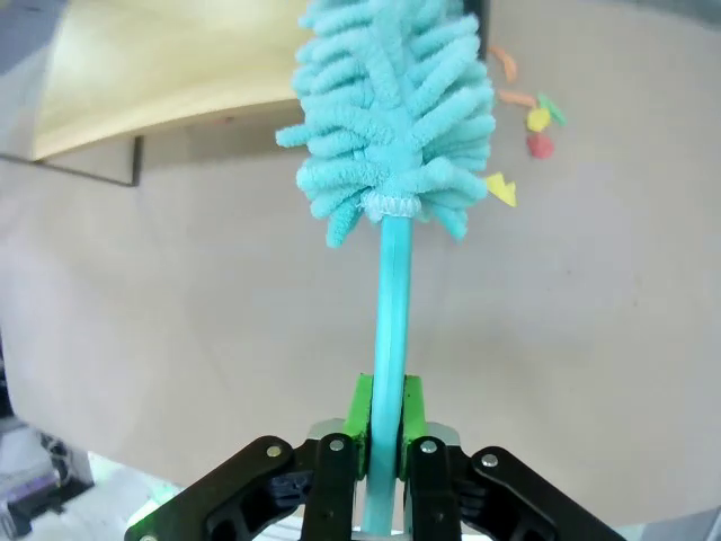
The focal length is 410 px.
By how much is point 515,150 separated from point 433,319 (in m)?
0.177

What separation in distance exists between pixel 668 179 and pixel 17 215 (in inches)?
40.98

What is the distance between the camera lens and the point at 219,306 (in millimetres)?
464

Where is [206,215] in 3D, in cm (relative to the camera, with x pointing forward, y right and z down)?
(46.3, -17.3, -8.0)

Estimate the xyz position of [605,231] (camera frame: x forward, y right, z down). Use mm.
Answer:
(324, 229, -47)

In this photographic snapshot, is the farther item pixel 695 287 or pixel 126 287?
pixel 126 287

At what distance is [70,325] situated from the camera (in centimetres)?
57.3

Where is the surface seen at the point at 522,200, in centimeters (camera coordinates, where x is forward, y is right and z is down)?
(34.9, 15.4, -7.6)

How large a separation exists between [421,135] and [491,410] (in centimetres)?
32.5

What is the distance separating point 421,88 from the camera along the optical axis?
0.359 ft

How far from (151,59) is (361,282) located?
0.284 meters

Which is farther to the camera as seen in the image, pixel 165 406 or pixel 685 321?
pixel 165 406

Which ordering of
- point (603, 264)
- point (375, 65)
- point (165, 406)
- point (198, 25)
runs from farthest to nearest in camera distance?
point (165, 406), point (603, 264), point (198, 25), point (375, 65)

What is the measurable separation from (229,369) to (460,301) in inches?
10.83

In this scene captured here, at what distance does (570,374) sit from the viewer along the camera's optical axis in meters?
0.341

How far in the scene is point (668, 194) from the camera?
29.9 centimetres

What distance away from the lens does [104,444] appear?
1.842 feet

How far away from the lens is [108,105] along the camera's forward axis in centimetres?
29.1

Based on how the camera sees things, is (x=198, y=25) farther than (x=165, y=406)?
No

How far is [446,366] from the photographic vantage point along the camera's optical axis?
0.381 m

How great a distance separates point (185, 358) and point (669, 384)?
21.60 inches

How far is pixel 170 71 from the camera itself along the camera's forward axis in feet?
0.890

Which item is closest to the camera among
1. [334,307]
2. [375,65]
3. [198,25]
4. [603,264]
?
[375,65]
